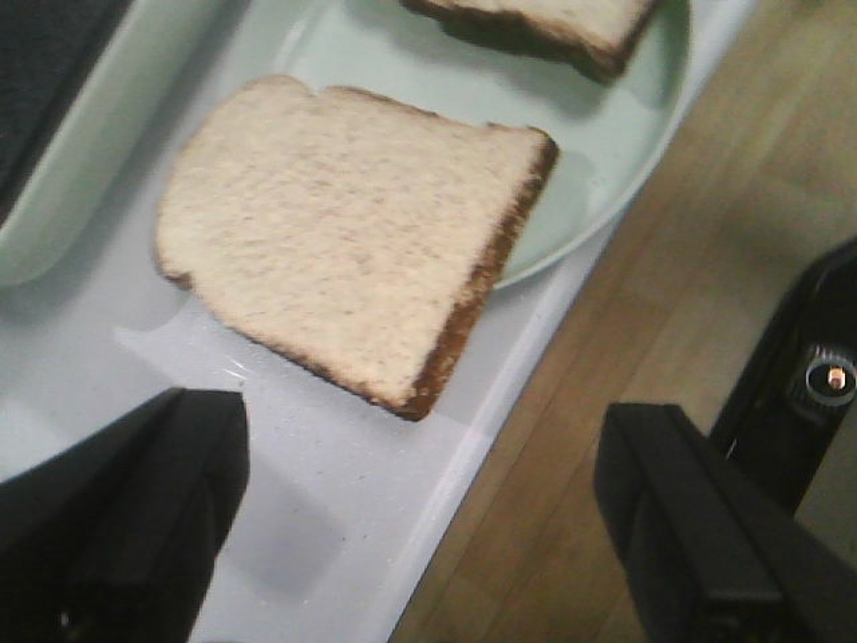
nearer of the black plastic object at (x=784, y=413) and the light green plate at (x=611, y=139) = light green plate
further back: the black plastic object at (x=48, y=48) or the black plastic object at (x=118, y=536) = black plastic object at (x=48, y=48)
